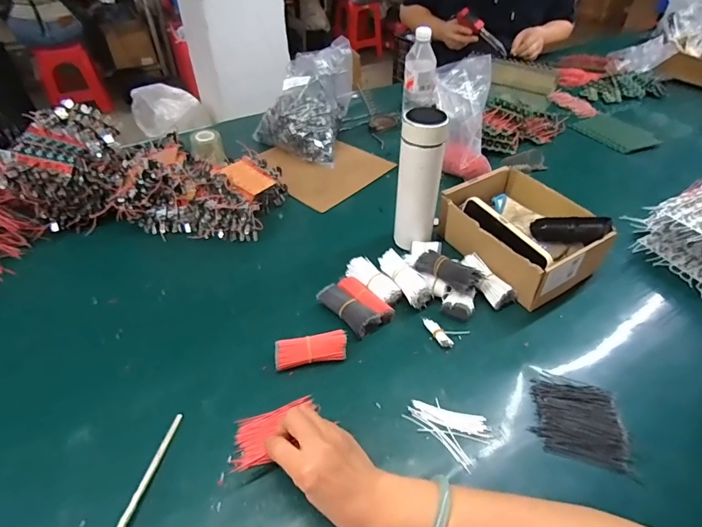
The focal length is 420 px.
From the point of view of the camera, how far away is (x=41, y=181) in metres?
0.63

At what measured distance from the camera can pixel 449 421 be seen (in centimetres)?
48.4

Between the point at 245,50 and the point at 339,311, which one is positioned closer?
the point at 339,311

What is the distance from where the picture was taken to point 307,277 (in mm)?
663

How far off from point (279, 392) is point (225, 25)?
1.73m

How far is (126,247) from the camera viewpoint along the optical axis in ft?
2.34

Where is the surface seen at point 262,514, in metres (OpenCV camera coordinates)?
(-0.088, 0.249, 0.418)

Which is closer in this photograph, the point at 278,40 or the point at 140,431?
the point at 140,431

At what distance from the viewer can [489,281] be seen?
621 millimetres

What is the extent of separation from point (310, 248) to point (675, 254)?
1.994ft

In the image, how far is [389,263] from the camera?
0.63 m

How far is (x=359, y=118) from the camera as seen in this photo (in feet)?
3.48

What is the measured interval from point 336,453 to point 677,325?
1.709 feet

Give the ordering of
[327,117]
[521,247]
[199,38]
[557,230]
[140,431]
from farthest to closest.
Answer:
[199,38], [327,117], [557,230], [521,247], [140,431]

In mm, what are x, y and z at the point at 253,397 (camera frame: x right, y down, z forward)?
(-118, 162, 510)

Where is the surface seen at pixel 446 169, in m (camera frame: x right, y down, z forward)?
(0.196, -0.195, 0.854)

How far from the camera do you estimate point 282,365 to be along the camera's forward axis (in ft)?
1.73

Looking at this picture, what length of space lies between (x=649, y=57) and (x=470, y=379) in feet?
4.67

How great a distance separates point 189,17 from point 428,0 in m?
1.10

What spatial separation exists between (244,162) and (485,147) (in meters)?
0.52

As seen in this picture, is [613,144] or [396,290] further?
[613,144]

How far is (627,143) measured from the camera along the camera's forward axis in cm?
99.1

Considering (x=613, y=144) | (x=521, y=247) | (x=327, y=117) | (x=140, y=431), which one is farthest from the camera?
(x=613, y=144)
